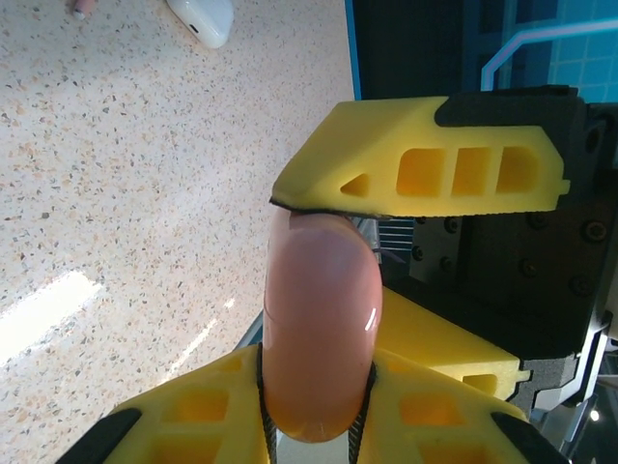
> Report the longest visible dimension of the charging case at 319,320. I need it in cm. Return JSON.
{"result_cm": 4.1}
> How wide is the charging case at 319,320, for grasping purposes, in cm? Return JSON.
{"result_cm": 1.9}
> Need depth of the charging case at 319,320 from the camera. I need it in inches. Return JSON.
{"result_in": 2.4}
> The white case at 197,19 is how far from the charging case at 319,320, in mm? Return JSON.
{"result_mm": 272}
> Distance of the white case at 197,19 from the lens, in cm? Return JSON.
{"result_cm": 26.3}
